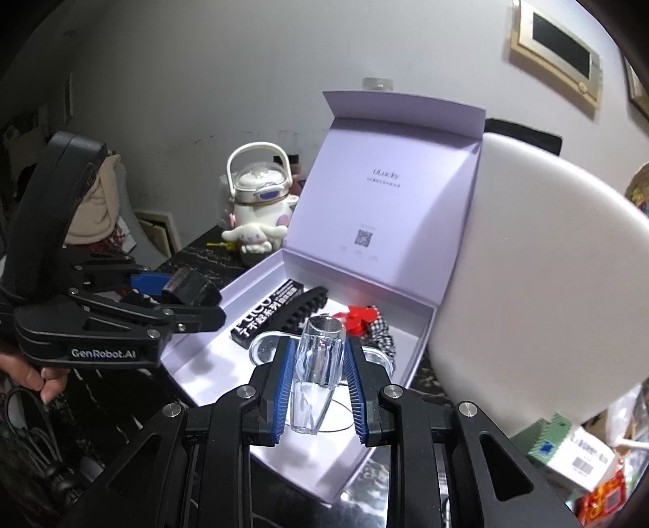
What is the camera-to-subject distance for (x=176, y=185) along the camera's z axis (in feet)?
2.46

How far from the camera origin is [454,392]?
0.22 metres

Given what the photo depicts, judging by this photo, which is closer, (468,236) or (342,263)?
(468,236)

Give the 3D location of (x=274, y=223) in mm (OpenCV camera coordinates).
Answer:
(-63, -75, 336)

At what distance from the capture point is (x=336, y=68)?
382mm

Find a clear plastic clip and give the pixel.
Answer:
(319, 365)

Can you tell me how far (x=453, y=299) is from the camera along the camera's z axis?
0.775ft

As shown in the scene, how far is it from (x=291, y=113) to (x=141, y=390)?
0.59 m

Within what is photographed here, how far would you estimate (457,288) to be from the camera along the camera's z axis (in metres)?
0.23

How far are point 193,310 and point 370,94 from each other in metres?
0.32

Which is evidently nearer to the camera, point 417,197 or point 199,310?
point 199,310

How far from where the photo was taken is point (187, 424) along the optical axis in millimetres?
61

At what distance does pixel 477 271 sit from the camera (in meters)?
0.20

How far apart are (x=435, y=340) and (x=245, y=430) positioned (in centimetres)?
25.0

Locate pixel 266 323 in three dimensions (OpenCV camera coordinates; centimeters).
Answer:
(-6.3, 5.5, 29.0)

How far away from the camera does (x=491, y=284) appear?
18.0 cm

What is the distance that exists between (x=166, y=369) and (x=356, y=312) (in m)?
0.22

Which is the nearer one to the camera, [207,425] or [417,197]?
[207,425]
